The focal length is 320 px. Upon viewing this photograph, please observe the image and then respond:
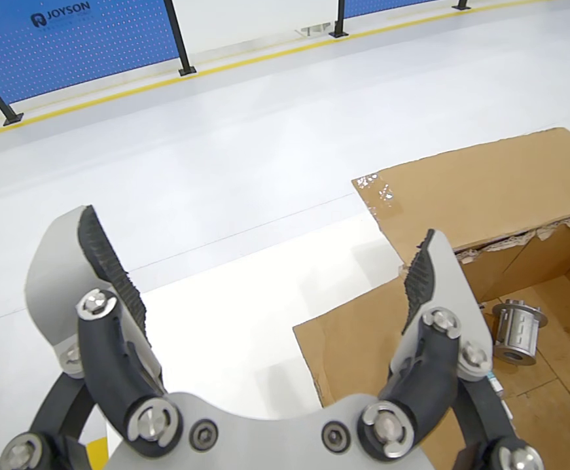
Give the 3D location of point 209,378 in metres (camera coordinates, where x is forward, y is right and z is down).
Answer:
(0.385, -0.092, 0.176)

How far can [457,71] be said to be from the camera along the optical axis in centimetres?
225.3

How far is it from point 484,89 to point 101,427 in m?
2.754

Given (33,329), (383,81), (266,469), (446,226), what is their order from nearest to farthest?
(266,469), (446,226), (33,329), (383,81)

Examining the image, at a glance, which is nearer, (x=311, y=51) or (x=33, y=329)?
(x=33, y=329)

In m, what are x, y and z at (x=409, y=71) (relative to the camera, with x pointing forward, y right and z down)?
(2.290, 0.927, -1.217)

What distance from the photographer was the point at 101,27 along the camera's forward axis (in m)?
2.098

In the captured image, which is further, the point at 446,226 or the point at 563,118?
the point at 563,118

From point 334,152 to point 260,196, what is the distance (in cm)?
51.8

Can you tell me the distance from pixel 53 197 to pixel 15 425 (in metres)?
1.171

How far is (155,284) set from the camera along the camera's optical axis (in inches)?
51.28

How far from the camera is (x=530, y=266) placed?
15.44 inches

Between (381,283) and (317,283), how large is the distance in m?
0.092

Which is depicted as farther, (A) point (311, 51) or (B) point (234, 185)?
(A) point (311, 51)

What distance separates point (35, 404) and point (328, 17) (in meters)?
3.272

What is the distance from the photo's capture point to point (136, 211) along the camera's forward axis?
156.8 cm

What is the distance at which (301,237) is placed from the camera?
524mm

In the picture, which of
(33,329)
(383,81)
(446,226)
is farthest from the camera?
(383,81)

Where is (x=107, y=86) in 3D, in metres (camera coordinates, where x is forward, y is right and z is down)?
(2.440, -1.482, -1.244)

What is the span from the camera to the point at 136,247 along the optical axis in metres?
1.428

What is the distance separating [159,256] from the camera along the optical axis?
1.383 meters

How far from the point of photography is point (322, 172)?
1654 millimetres

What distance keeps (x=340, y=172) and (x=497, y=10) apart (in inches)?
118.10
